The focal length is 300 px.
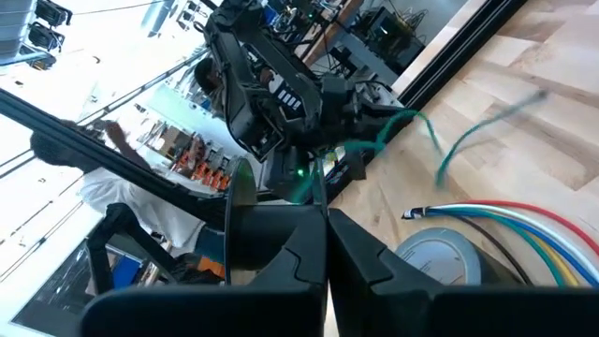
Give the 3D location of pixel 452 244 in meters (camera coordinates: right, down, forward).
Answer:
(0.138, 0.070, 0.269)

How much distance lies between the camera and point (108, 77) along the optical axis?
413.0 centimetres

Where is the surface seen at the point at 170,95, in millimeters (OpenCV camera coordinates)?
(-2167, -1194, 5131)

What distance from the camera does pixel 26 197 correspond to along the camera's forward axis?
366.7 centimetres

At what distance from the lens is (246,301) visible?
34mm

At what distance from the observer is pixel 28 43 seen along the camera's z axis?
8.545 ft

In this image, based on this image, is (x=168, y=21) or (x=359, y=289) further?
(x=168, y=21)

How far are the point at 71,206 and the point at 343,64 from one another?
4.128 metres

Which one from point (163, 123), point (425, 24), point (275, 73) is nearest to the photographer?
point (275, 73)

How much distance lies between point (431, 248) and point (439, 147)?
0.764 ft

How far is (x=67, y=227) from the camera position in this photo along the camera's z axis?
3.976m

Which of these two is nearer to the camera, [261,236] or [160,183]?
[261,236]

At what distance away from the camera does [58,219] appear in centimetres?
390.6

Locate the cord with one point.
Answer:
(409, 112)

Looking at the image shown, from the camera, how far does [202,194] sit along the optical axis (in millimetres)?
679

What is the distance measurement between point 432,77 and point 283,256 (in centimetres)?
59.0

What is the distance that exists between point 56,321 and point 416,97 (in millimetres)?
4543

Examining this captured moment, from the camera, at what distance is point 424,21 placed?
9.137ft
